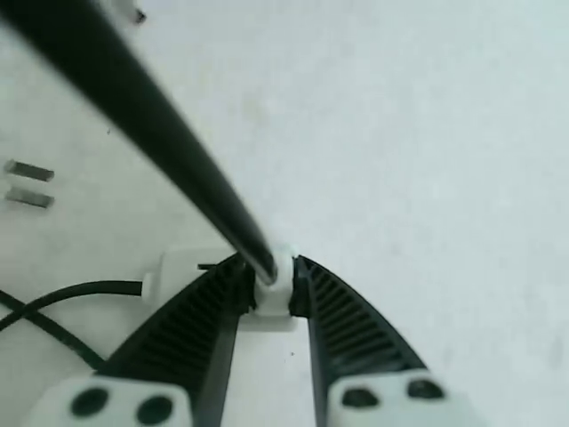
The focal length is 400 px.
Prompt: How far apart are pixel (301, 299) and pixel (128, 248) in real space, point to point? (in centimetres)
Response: roughly 7.9 centimetres

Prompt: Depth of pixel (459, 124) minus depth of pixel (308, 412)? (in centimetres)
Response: roughly 2.6 centimetres

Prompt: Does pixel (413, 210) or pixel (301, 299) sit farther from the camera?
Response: pixel (413, 210)

